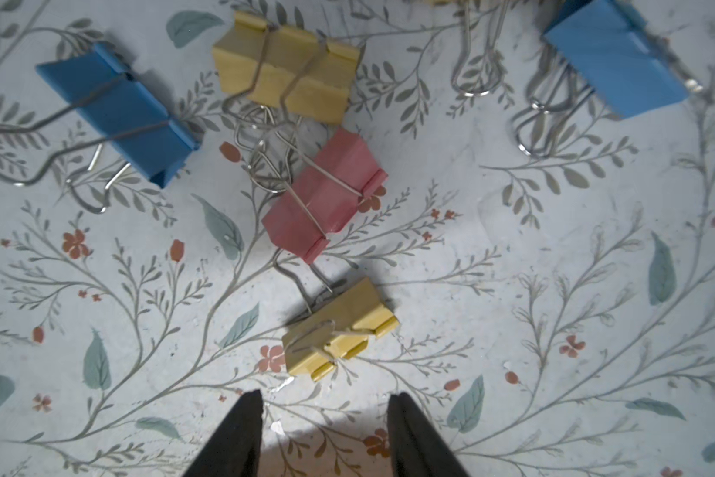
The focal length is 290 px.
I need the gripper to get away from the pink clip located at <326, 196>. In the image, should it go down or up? down
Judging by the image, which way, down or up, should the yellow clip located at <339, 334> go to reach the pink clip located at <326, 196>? up
